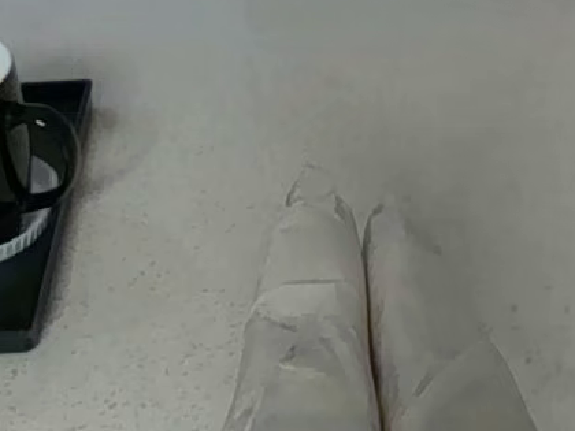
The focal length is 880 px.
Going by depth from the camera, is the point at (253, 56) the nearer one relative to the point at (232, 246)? no
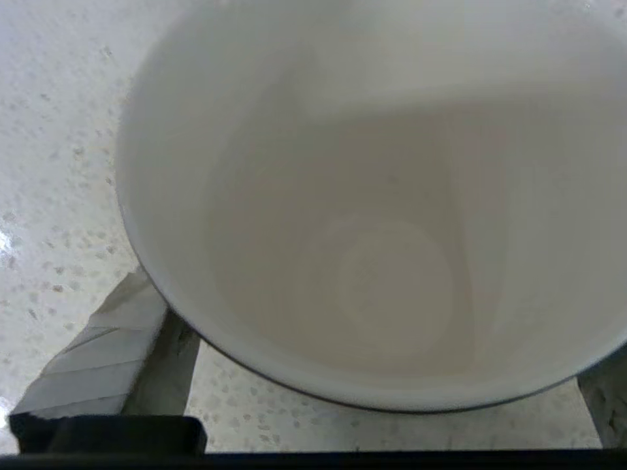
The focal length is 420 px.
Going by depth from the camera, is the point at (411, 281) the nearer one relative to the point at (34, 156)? yes
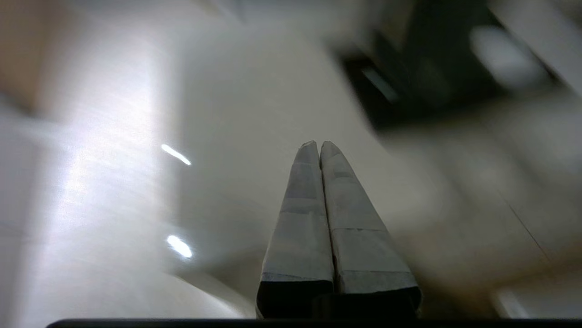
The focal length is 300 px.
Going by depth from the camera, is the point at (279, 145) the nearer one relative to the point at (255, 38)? yes
